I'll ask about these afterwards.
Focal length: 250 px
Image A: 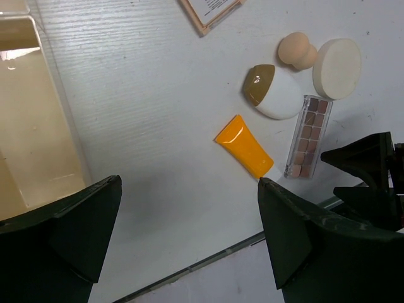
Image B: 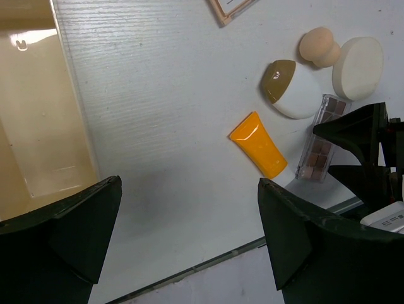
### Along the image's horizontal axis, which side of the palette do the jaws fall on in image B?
left

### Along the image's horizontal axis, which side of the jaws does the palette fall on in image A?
right

